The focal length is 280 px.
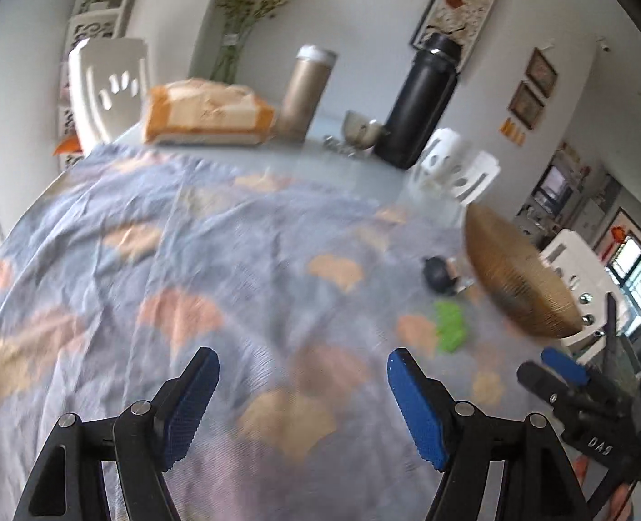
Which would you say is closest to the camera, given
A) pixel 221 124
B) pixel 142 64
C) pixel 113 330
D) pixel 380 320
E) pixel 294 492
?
pixel 294 492

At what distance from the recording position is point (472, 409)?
6.8 cm

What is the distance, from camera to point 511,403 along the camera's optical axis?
0.20m

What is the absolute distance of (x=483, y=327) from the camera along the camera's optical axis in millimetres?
277

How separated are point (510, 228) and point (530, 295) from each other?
252 millimetres

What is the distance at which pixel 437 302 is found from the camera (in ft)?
0.90

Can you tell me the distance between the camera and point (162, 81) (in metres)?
0.60

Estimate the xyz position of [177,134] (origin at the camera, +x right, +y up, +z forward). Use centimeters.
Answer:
(-19.3, 17.8, 32.1)

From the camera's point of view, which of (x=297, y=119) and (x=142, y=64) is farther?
(x=142, y=64)

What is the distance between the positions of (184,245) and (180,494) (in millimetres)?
171

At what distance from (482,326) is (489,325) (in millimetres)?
20

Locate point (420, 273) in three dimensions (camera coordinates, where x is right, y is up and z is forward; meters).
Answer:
(0.114, -0.013, 0.303)

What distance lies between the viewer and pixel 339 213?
33.3cm

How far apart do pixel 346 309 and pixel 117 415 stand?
173 millimetres

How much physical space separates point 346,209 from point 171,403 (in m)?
0.31

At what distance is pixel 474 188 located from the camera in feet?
2.55

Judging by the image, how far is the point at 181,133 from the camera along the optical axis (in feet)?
1.07

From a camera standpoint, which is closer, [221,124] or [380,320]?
[380,320]

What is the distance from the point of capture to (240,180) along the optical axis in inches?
12.07

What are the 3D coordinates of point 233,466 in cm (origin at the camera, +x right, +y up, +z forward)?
(-3.9, -9.6, 10.0)

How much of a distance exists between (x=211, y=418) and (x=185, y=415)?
0.182 ft

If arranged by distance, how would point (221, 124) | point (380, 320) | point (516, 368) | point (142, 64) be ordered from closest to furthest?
1. point (380, 320)
2. point (516, 368)
3. point (221, 124)
4. point (142, 64)

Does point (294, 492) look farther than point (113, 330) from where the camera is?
No
